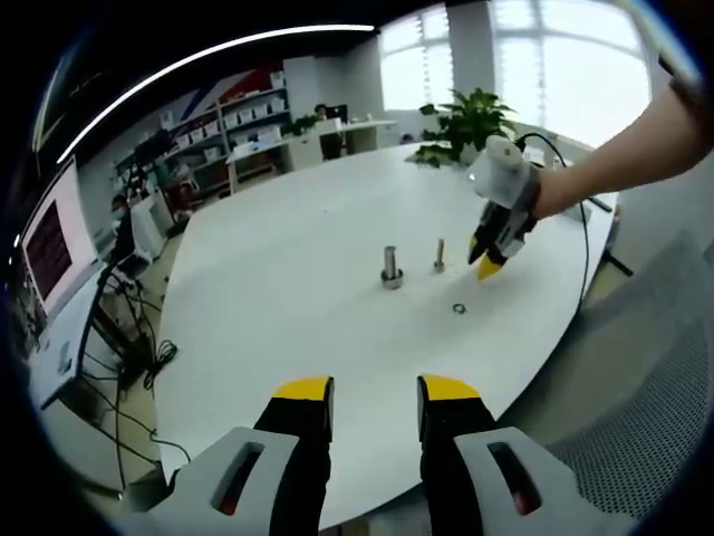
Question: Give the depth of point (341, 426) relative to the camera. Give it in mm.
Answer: 218mm

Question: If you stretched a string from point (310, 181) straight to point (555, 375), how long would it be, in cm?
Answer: 95.6cm

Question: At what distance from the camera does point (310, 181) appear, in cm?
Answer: 87.3cm

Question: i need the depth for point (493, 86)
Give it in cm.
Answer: 173.7cm

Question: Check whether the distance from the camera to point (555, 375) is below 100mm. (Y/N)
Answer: N

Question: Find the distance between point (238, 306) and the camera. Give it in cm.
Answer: 37.5cm

